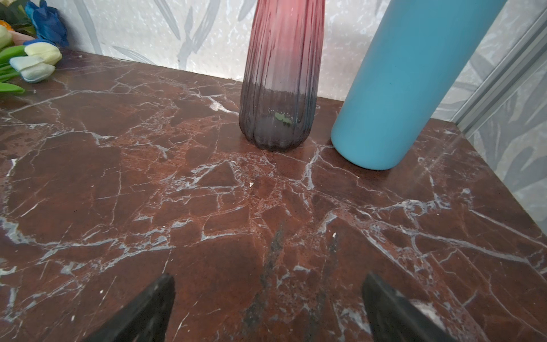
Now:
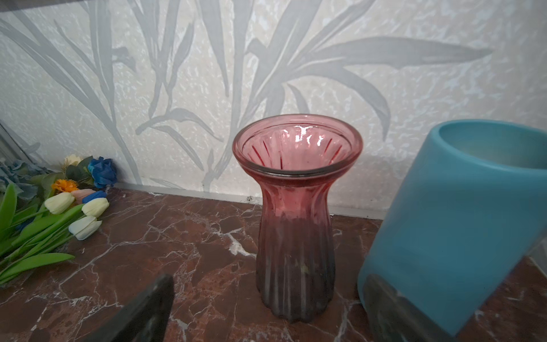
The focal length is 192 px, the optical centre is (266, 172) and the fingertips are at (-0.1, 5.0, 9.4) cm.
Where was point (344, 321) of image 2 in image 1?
[315, 155]
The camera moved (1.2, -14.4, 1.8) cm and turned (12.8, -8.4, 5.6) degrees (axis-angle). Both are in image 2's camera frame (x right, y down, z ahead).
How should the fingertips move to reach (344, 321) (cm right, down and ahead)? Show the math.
Same point in image 1: (315, 155)
Lens distortion: small, but non-square pixels can throw off triangulation
Estimated depth ≈ 23.8 cm
Right of the camera ≈ 9.6 cm
Down from the camera ≈ 17.3 cm
From the fingertips = (right, down, depth) - fingertips = (9.6, 17.3, 23.8) - (-0.1, 5.0, 9.4) = (9.7, 12.3, 14.4) cm
Would closing now pinch that exact spot? no
